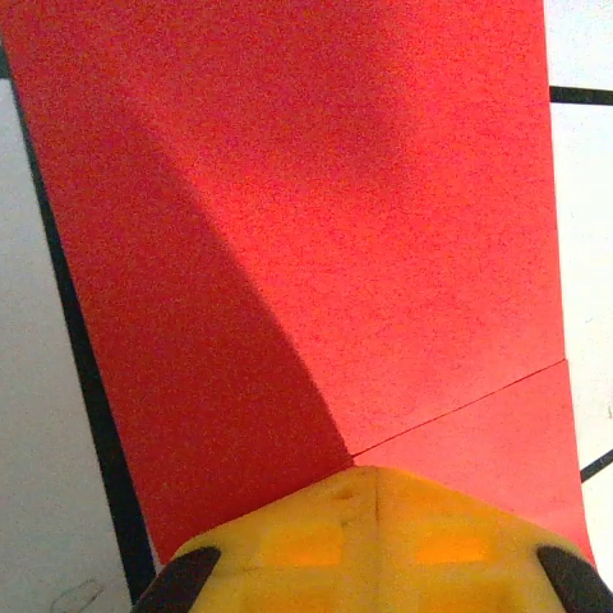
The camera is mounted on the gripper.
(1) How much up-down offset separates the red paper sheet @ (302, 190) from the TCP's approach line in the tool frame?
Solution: Up by 53mm
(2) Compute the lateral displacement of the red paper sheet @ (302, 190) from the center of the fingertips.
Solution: Left by 12mm
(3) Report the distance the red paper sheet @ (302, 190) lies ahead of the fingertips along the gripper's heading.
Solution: ~15mm
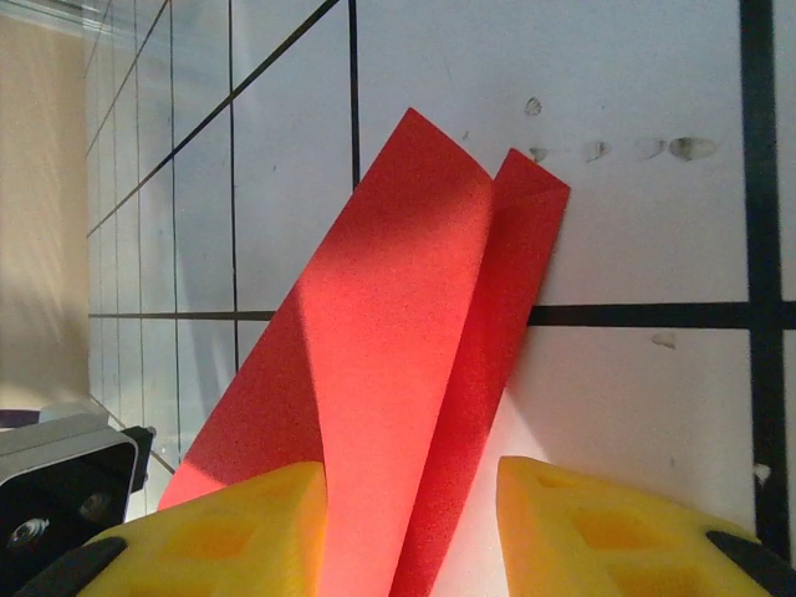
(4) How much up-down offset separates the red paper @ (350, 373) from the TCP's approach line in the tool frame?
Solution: Up by 20mm
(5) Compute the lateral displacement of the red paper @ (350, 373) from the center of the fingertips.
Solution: Left by 11mm
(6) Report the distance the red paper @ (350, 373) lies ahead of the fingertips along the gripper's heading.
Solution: ~8mm
